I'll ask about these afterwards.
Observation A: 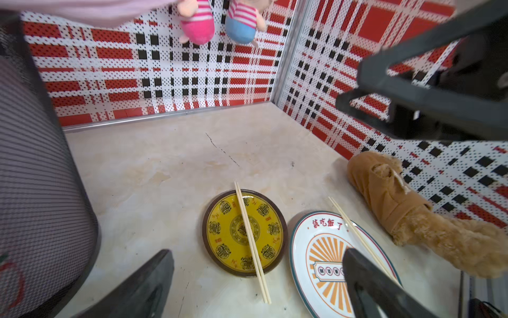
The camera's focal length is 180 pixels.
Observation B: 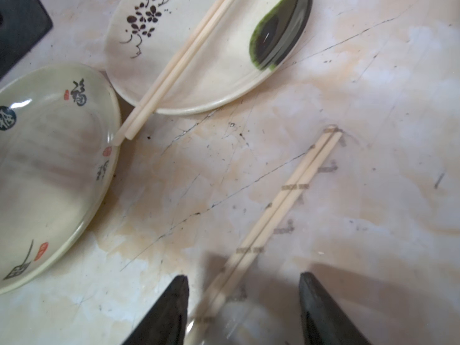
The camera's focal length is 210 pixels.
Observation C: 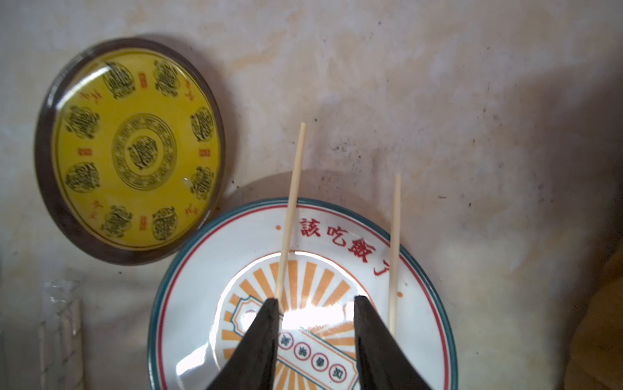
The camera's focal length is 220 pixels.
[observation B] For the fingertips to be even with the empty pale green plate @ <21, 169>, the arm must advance seventy-nine millimetres.
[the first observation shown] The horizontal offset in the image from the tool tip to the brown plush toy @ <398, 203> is two hundred ninety-two millimetres to the right.
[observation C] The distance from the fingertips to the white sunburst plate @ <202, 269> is one hundred eight millimetres.
